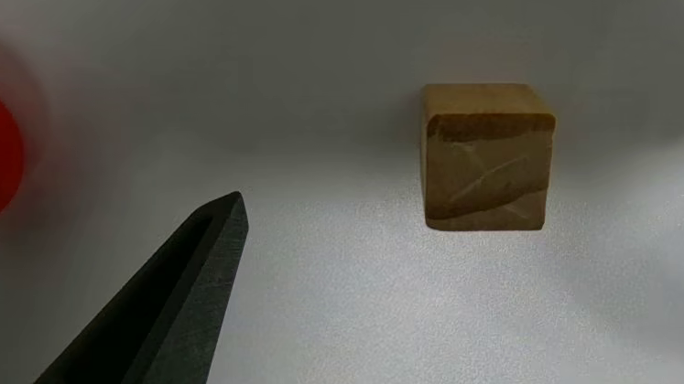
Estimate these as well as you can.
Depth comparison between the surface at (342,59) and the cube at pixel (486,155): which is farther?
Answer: The surface at (342,59)
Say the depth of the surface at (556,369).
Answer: Approx. 17.0 cm
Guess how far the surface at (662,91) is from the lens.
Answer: Approx. 14.0 cm
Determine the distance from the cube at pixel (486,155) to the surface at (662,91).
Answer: Approx. 5.7 cm
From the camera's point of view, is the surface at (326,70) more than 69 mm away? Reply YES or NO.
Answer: YES
